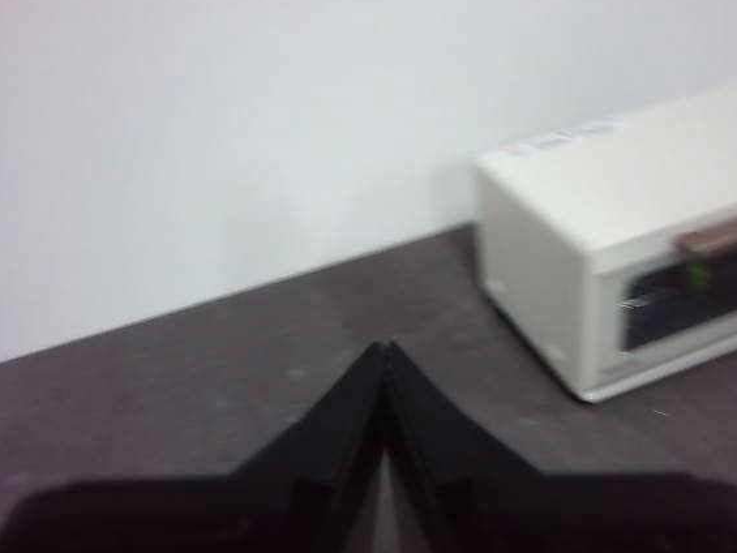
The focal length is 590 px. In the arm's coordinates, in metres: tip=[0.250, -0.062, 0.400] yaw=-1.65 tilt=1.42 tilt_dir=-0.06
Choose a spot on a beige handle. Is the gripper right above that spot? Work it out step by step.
Beige handle: pixel (725, 236)
Spot straight below the gripper: below the image
Gap right in the image ≈ 0.252 m
Gap up in the image ≈ 0.326 m
Image right, in the arm's axes = (cos(yaw), sin(yaw)) = (cos(-1.65), sin(-1.65)) = (-0.079, -0.997)
Image up, in the arm's axes = (-sin(yaw), cos(yaw)) = (0.997, -0.079)
Move = gap right * image right + gap up * image up = 0.252 * (-0.079, -0.997) + 0.326 * (0.997, -0.079) = (0.305, -0.277) m
Target = tip + move = (0.250, -0.062) + (0.305, -0.277) = (0.555, -0.339) m
Distance to move = sqrt(0.305^2 + (-0.277)^2) = 0.412 m
Lined up (within 0.02 m)? 0.412 >= 0.02, so no
